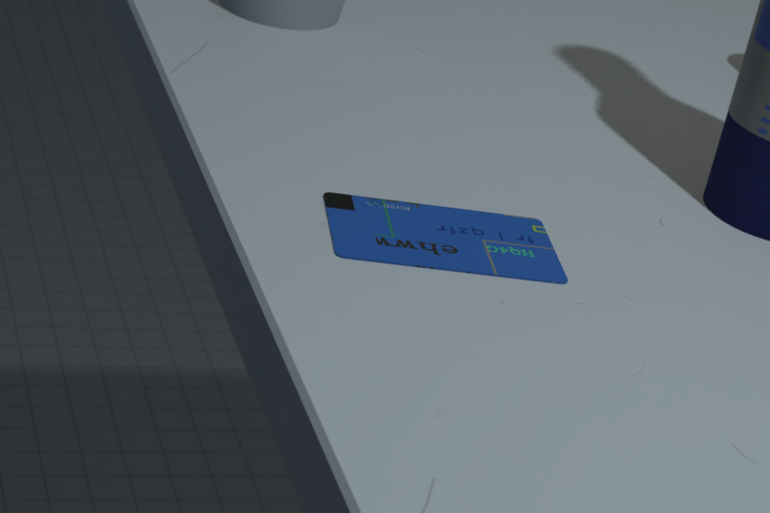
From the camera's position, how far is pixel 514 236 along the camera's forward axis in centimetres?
65.7

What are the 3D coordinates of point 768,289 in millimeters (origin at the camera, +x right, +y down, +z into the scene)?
(145, 13, 659)

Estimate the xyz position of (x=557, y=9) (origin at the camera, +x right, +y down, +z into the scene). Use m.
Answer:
(0.093, -0.133, 0.939)

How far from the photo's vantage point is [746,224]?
70.5 cm

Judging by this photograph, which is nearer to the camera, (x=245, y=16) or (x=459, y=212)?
(x=459, y=212)

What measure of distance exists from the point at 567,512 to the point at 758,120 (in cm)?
25.4

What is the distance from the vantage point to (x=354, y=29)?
0.844 metres

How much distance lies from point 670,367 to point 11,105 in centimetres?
256.8

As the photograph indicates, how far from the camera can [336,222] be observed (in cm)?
63.8

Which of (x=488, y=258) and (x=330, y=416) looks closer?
(x=330, y=416)

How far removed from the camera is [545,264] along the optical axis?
0.640 m

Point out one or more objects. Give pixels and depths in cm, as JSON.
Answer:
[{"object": "card", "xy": [441, 238], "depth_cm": 64.3}]

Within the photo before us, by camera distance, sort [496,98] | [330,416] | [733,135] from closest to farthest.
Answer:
[330,416] → [733,135] → [496,98]

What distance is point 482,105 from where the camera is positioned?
30.77 inches

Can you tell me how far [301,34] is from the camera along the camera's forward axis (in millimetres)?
821

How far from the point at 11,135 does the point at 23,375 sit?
775 mm

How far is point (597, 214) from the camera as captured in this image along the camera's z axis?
0.694 meters

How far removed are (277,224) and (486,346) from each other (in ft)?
0.326
